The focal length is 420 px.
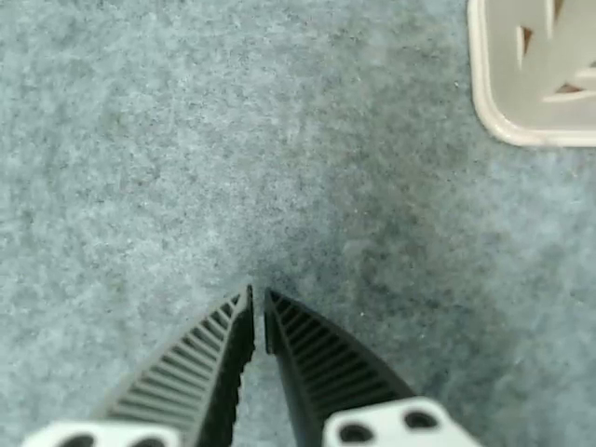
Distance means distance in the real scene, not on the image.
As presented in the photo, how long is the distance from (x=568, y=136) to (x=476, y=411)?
88 millimetres

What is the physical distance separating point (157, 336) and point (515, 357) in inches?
4.13

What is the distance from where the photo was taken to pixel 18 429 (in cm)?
11.9

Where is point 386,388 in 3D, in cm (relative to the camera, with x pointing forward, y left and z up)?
(8.2, -1.7, -3.2)

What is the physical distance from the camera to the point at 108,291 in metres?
0.125

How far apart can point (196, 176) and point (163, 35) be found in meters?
0.049

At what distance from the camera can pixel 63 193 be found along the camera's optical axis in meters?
0.130

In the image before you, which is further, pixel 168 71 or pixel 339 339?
pixel 168 71

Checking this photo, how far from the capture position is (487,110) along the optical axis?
133 millimetres

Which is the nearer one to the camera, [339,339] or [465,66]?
[339,339]

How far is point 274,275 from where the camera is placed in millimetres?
127

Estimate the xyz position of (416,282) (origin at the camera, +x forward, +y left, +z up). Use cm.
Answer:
(12.7, -3.6, -1.8)

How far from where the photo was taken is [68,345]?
12.3cm

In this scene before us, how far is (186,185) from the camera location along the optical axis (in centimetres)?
13.0

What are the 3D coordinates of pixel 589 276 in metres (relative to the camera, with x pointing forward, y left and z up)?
(0.127, -0.088, -0.016)

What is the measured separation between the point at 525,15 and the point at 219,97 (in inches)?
3.55

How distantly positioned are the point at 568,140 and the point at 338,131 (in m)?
0.072

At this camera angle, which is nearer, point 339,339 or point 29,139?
point 339,339

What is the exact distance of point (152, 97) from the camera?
135mm

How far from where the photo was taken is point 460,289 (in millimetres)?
127

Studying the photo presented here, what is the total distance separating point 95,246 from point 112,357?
0.033 meters
